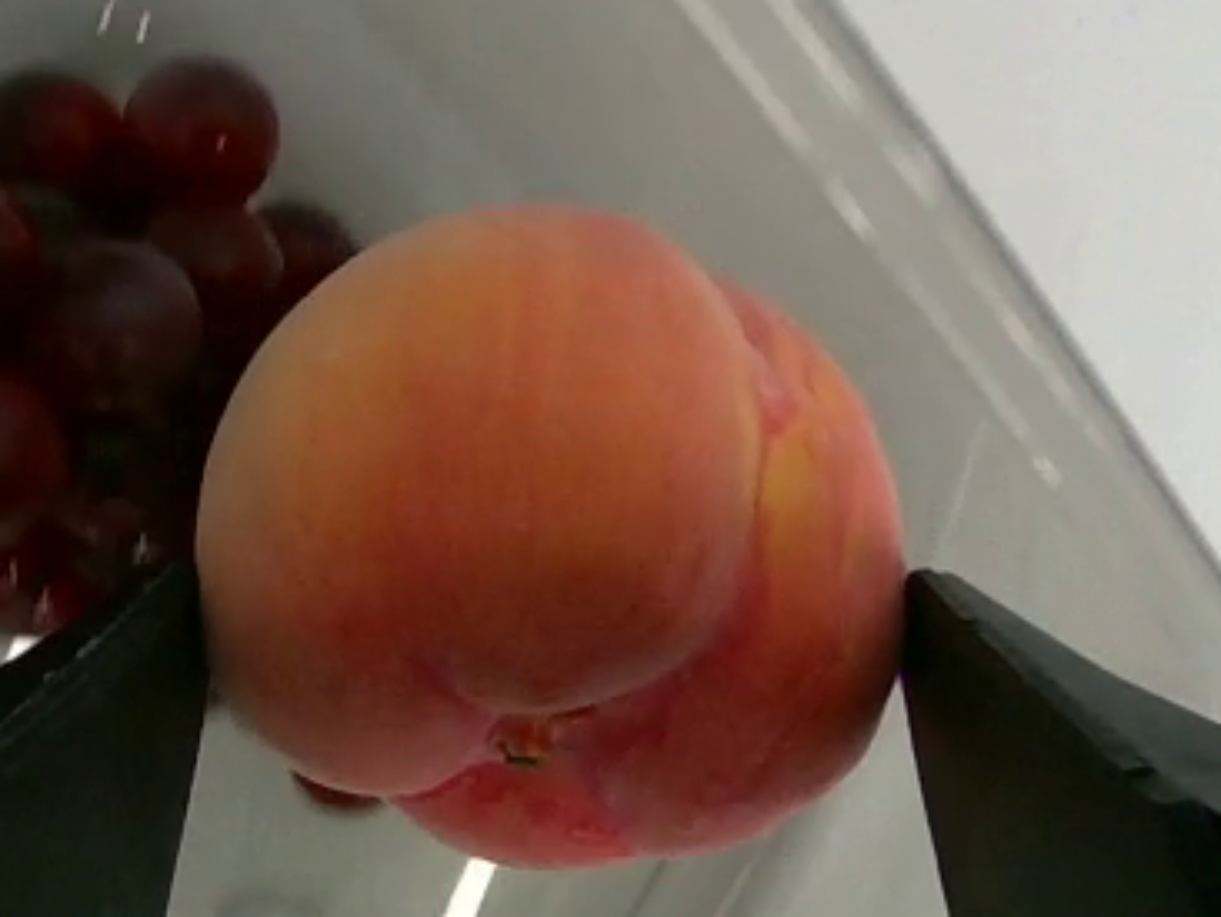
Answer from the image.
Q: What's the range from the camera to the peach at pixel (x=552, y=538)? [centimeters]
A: 11.4 cm
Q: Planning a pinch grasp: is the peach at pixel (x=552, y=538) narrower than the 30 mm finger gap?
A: no
